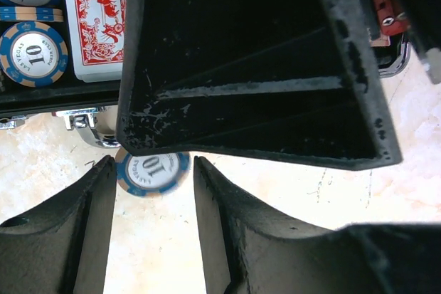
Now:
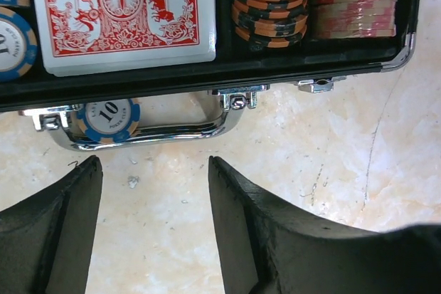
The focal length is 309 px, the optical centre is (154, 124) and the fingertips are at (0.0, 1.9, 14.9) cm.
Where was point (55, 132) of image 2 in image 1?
[83, 129]
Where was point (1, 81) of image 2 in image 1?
[37, 86]
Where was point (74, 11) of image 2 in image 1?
[101, 25]
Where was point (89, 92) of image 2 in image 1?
[113, 96]
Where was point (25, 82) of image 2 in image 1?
[58, 87]
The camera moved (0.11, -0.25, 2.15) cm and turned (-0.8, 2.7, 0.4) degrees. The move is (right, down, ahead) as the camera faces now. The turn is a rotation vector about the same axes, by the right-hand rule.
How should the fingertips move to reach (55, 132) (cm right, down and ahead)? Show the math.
Same point in image 1: (83, 129)
Lens distortion: small
With the camera's turn undone = (83, 129) rotated by (0.8, -2.7, -0.4) degrees = (68, 125)
Parallax in x = 68 - 55 = 13 px
Pixels from centre = 68 - 154 = -86 px
Depth = (focal length × move right - pixels from centre × move ahead) / parallax = (309 × 0.11 - (-86) × 2.15) / 13 = (33.99 - (-184.9)) / 13 = 218.89 / 13 = 16.8 cm
Right of the camera = (x - centre x) × depth / focal length = (55 - 154) × 16.8 / 309 = -5.4 cm
Down from the camera = (y - centre y) × depth / focal length = (132 - 124) × 16.8 / 309 = 0.4 cm
Offset = (right, down, depth) - fingertips = (-5.4, 0.4, 16.8) - (0.0, 1.9, 14.9) = (-5.4, -1.5, 1.9) cm
Would closing now pinch that exact spot? no
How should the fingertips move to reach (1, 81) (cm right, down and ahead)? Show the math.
Same point in image 1: (37, 86)
Lens distortion: small
With the camera's turn undone = (37, 86) rotated by (0.8, -2.7, -0.4) degrees = (20, 82)
Parallax in x = 20 - 1 = 19 px
Pixels from centre = 20 - 154 = -134 px
Depth = (focal length × move right - pixels from centre × move ahead) / parallax = (309 × 0.11 - (-134) × 2.15) / 19 = (33.99 - (-288.1)) / 19 = 322.09 / 19 = 17.0 cm
Right of the camera = (x - centre x) × depth / focal length = (1 - 154) × 17.0 / 309 = -8.4 cm
Down from the camera = (y - centre y) × depth / focal length = (81 - 124) × 17.0 / 309 = -2.4 cm
Offset = (right, down, depth) - fingertips = (-8.4, -2.4, 17.0) - (0.0, 1.9, 14.9) = (-8.4, -4.3, 2.1) cm
Would closing now pinch that exact spot? no
